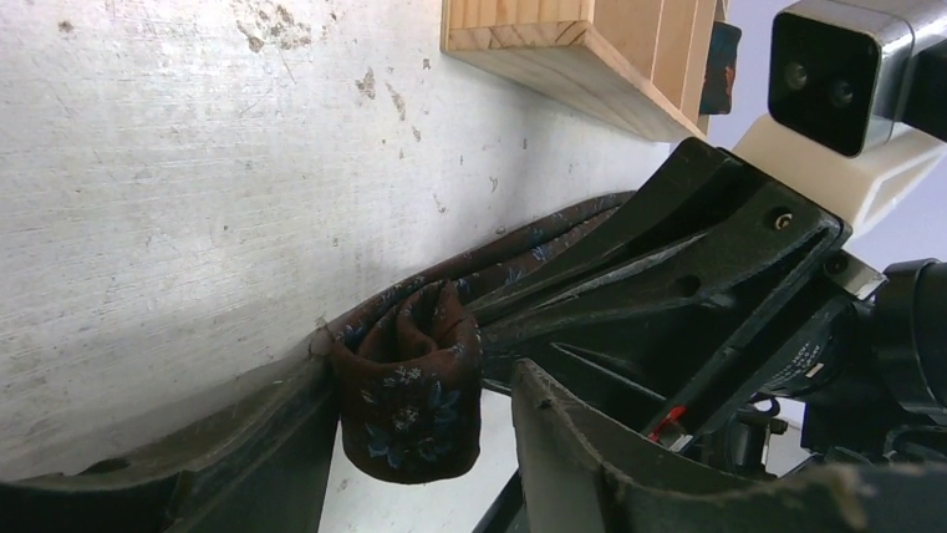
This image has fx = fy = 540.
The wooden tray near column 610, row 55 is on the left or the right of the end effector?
Right for the wooden tray.

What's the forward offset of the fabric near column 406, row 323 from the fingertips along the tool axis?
1.5 cm ahead.

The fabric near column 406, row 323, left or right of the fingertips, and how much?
Approximately 0.4 cm to the left.

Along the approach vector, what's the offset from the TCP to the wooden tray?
Roughly 9.8 cm ahead of the tips.

